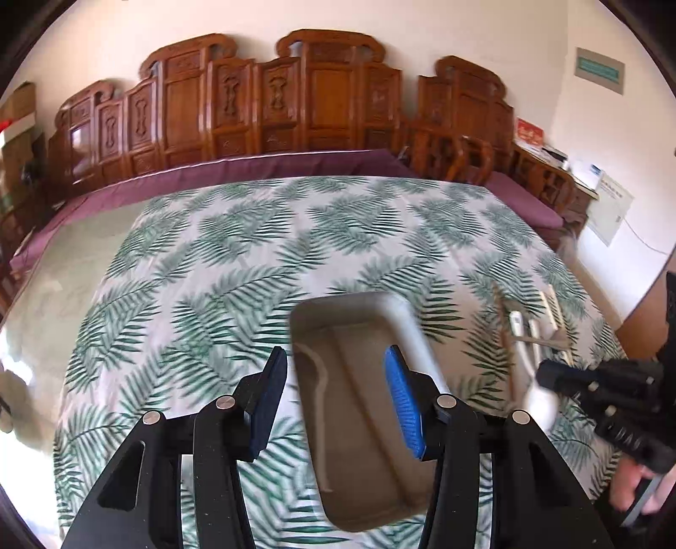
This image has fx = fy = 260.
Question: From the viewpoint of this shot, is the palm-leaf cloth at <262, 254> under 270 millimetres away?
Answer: No

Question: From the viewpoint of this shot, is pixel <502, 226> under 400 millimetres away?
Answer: No

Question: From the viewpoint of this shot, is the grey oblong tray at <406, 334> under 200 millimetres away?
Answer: No

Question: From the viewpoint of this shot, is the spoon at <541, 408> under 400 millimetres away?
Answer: Yes

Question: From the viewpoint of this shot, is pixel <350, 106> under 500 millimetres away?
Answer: No

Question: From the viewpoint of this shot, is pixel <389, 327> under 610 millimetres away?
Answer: Yes

